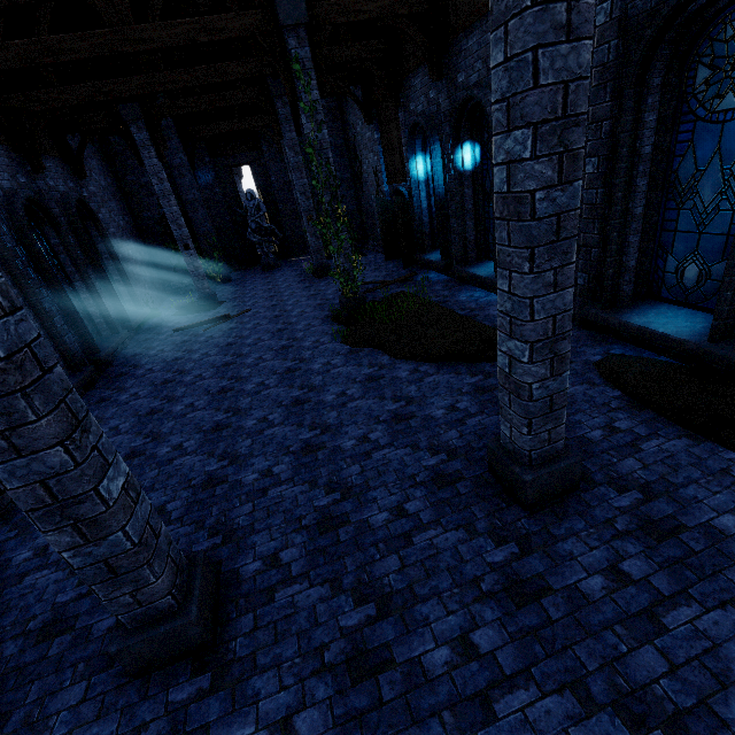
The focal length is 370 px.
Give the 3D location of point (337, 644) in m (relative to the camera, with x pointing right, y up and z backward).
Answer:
(-0.26, -2.40, -3.18)

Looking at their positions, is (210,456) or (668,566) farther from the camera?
(210,456)

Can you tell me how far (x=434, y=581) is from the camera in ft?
11.5

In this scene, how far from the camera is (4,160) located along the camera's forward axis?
29.7ft

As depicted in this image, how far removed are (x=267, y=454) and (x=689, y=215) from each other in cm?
727

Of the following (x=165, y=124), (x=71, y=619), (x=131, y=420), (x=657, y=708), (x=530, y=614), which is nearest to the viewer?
(x=657, y=708)

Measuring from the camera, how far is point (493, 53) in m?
2.58

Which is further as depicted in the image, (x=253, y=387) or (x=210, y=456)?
(x=253, y=387)

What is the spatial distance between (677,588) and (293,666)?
3.28 m

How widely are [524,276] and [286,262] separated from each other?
2026 cm

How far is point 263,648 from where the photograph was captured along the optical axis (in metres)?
3.27

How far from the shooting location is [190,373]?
9.26 m

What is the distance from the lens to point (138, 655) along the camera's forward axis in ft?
10.2

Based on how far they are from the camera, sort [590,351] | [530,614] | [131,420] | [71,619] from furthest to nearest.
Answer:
[131,420]
[590,351]
[71,619]
[530,614]

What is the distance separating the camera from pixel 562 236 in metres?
2.86

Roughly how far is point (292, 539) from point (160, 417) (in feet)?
15.7

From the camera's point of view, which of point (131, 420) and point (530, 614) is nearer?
point (530, 614)

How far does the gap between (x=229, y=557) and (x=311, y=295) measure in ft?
35.2

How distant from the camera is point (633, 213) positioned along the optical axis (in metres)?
5.73

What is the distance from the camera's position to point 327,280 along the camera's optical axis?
1538cm

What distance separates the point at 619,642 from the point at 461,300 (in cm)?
841

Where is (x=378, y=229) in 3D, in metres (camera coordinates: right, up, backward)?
(0.54, 6.85, -18.19)

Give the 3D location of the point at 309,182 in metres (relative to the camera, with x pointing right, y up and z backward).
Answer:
(-2.98, 9.52, -18.86)
